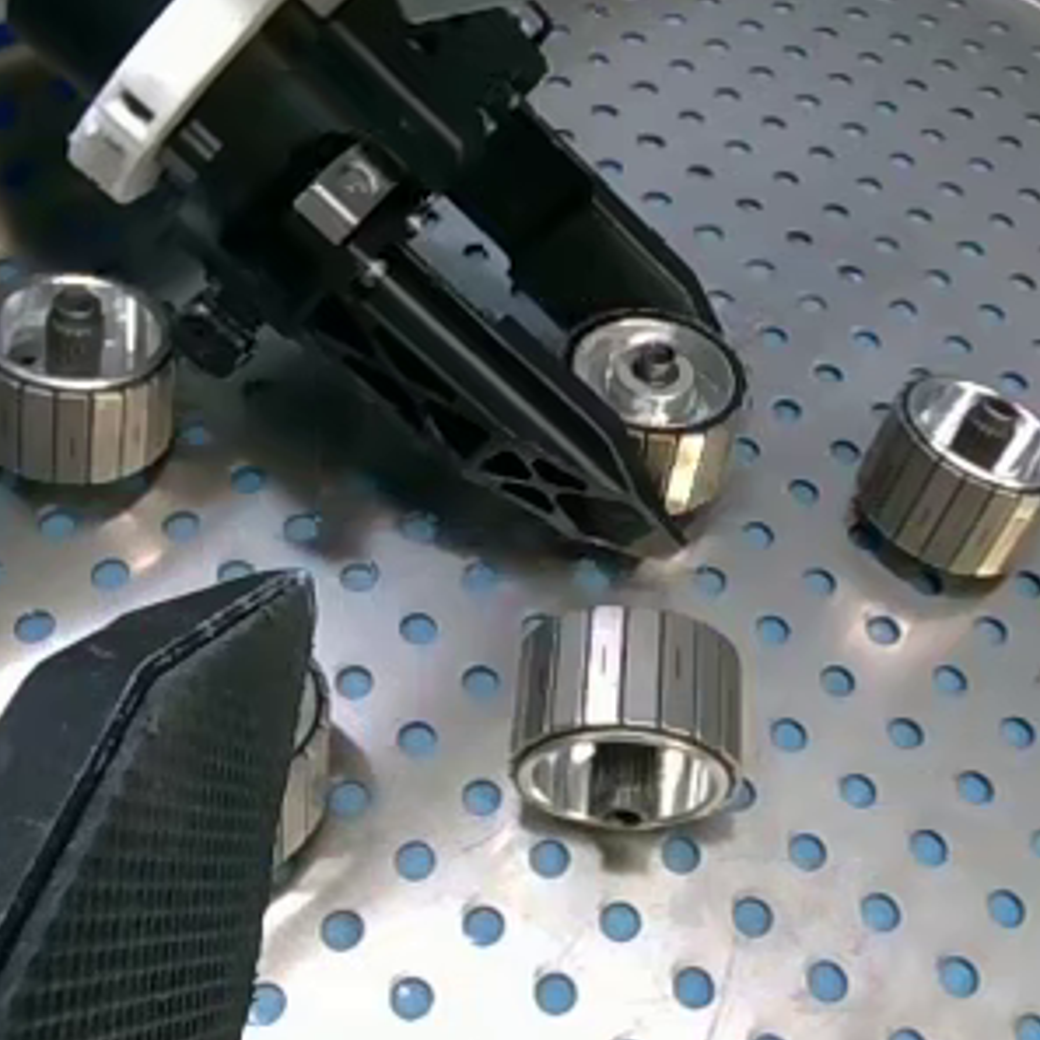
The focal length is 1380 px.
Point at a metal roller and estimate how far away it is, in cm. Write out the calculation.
Location: (632, 691)
Edge pixels: (516, 717), (740, 717)
Size in the image = 740 − 516 = 224 px
Real size ≈ 3.4 cm
Distance = focal length × real size ÷ size in the image = 1380 × 3.4 ÷ 224 = 20.9 cm
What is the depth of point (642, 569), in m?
0.26
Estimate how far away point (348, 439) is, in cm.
26.4
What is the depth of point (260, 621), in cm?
9.1
